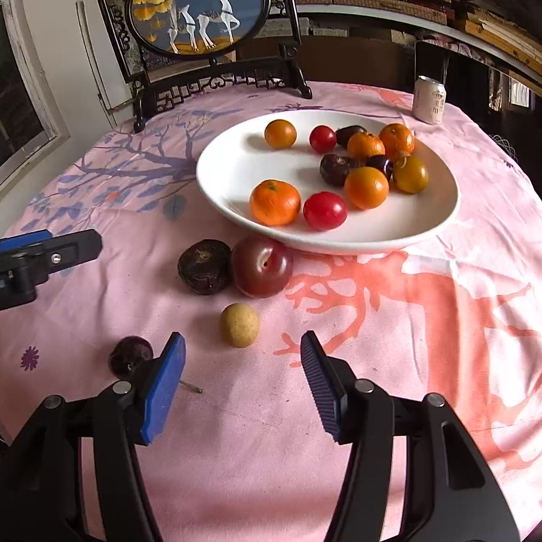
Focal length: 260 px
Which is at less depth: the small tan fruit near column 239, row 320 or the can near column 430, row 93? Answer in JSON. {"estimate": "small tan fruit"}
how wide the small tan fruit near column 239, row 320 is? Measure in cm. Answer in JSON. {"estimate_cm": 2.2}
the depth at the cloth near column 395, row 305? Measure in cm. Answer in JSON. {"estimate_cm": 14.9}
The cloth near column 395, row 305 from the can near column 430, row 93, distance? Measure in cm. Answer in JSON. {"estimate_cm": 43.9}
